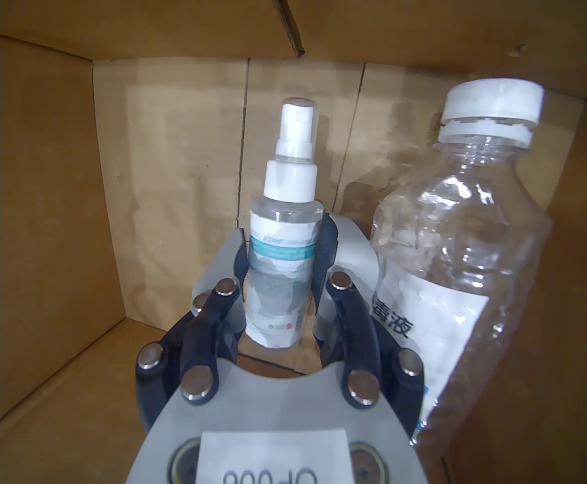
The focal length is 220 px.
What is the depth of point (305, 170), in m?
0.093
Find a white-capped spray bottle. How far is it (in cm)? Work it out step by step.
Pixel: (286, 217)
Edge pixels: (250, 217), (318, 228)
Size in the image = √((318 − 250)² + (228 − 217)²) = 69 px
Physical size ≈ 3.2 cm
Distance = focal length × physical size / size in the image = 220 × 3.2 / 69 = 10.2 cm
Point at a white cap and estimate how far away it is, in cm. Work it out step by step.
Pixel: (294, 143)
Edge pixels: (280, 126), (313, 129)
Size in the image = √((313 − 280)² + (129 − 126)²) = 33 px
Physical size ≈ 1.3 cm
Distance = focal length × physical size / size in the image = 220 × 1.3 / 33 = 8.7 cm
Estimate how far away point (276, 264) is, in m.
0.104
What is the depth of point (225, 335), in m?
0.077
